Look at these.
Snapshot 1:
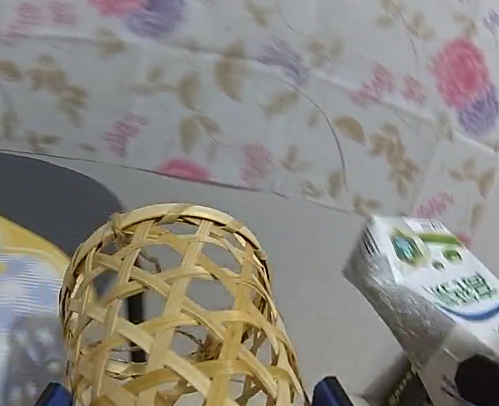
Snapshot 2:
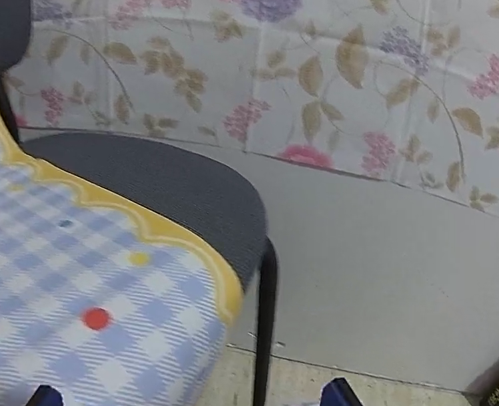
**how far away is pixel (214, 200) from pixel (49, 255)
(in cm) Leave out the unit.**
13.8

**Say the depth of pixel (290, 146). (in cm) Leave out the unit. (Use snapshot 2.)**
58.6

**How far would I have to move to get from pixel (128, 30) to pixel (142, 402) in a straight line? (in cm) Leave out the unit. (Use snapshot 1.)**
52.7

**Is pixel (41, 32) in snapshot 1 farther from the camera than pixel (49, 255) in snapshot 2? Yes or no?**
Yes.

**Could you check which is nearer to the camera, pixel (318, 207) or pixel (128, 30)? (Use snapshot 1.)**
pixel (128, 30)

